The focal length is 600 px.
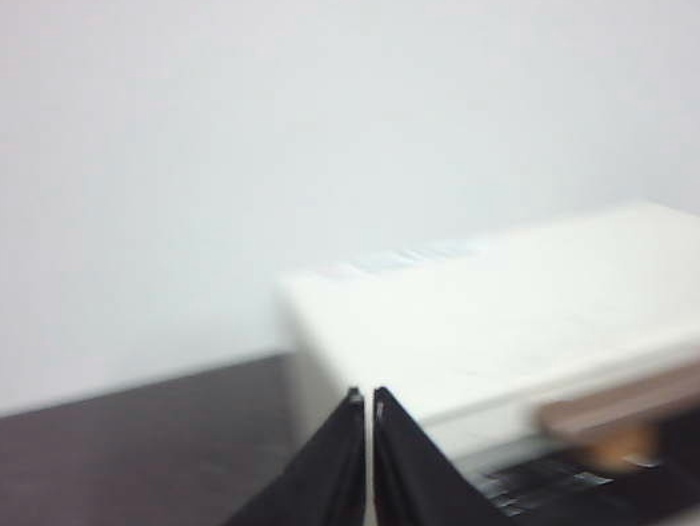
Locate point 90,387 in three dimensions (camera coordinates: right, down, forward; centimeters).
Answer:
(-30.1, 14.5, 71.6)

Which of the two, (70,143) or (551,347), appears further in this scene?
(70,143)

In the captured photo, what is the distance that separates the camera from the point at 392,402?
0.350 ft

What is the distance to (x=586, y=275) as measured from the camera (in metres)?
0.41

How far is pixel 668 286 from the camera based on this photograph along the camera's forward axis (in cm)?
38.0

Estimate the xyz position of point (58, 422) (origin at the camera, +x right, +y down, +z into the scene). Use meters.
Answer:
(-0.315, 0.172, 0.669)

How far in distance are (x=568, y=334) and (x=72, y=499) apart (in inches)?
17.96

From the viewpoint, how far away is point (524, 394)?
30.6 centimetres

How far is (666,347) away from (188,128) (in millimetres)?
506

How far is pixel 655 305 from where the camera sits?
359 millimetres

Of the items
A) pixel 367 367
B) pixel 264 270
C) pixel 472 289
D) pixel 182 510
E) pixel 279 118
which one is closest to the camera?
pixel 367 367

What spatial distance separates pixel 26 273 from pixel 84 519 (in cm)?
27.1

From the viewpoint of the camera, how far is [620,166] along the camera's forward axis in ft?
2.67

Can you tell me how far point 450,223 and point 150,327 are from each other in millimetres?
387

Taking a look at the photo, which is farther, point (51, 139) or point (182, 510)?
point (51, 139)

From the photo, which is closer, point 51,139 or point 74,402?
point 51,139

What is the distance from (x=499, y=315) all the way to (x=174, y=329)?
0.47m

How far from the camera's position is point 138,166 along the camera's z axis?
648 mm

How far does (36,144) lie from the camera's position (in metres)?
0.61

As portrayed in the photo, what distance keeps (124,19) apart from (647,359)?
0.55 m

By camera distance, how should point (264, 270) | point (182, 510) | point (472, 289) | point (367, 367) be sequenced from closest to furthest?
1. point (367, 367)
2. point (472, 289)
3. point (182, 510)
4. point (264, 270)

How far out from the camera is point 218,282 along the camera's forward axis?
28.28 inches

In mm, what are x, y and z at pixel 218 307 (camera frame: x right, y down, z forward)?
(-158, 53, 730)
